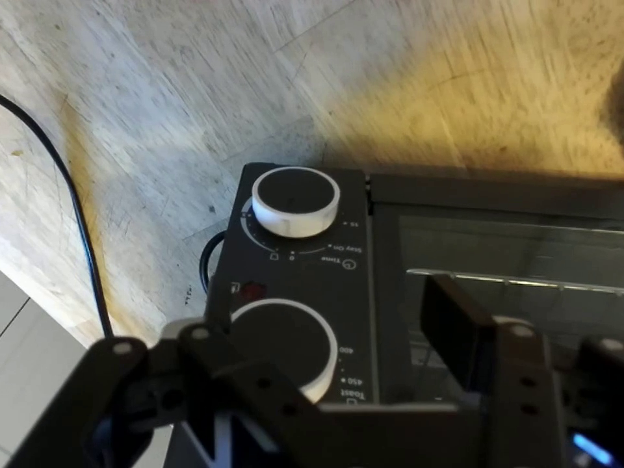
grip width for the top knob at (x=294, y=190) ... 4.0 cm.
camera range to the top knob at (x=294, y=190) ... 23.0 cm.
